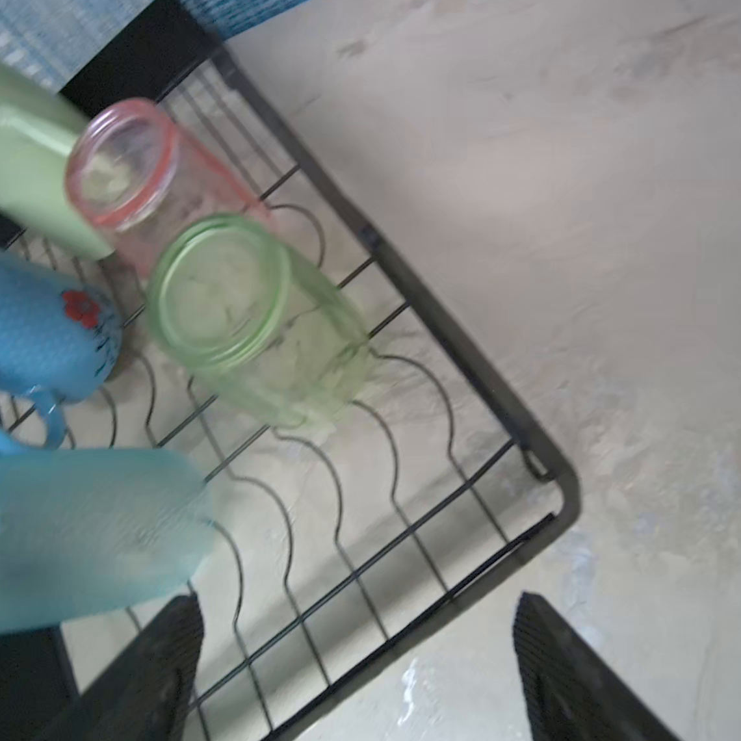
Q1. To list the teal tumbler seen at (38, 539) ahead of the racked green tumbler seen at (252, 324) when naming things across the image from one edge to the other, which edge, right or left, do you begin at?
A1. Left

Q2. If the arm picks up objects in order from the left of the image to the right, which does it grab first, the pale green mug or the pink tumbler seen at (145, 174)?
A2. The pale green mug

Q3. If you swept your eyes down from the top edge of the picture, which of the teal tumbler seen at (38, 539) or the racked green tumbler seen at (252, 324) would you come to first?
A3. The racked green tumbler

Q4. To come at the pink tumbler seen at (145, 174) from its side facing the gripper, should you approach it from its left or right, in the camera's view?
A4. Right

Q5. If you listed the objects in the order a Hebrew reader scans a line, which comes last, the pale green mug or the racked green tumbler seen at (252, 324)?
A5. The pale green mug

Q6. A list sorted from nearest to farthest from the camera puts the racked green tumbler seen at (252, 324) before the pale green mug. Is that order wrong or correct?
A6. Correct

